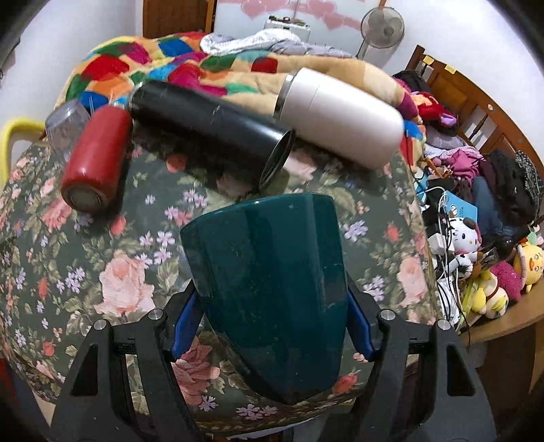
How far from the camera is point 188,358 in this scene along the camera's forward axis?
119mm

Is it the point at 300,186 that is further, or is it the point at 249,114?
the point at 300,186

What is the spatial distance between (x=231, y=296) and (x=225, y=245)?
0.020m

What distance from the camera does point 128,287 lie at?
0.441 ft

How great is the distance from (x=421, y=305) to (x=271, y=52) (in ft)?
2.564

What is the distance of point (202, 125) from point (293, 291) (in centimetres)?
15.4

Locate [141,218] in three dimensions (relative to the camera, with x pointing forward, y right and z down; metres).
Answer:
(0.165, -0.120, -0.001)

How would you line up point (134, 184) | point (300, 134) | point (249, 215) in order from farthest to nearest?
point (300, 134) → point (134, 184) → point (249, 215)

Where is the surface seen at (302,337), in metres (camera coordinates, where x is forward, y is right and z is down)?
(0.072, 0.012, 0.046)

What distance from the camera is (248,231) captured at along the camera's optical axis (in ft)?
0.225

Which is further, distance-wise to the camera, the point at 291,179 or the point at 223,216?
the point at 291,179

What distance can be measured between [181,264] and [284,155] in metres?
0.142

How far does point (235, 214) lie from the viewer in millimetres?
69

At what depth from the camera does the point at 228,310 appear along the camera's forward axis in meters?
0.074

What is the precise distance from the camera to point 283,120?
209 mm

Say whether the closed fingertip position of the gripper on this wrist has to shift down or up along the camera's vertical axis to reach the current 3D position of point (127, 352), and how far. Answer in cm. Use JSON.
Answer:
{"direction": "down", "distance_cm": 1.9}

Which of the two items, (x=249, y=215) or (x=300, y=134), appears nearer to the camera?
(x=249, y=215)

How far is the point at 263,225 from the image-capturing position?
0.224ft

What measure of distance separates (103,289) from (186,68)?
58.8 cm

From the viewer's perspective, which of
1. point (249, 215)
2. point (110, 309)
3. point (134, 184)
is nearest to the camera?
point (249, 215)

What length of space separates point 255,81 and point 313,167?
0.436 meters

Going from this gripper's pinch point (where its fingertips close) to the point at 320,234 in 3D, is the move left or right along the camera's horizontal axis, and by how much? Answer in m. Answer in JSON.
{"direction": "right", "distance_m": 0.018}

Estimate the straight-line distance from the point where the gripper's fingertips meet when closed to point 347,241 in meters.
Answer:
0.094

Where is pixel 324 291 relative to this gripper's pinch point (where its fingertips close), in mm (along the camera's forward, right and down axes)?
(-57, 20, -7)

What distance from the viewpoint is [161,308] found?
5.27 inches

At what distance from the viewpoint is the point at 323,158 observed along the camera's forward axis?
24.0cm

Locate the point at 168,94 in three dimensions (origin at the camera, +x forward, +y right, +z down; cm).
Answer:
(16.8, -10.6, -12.9)
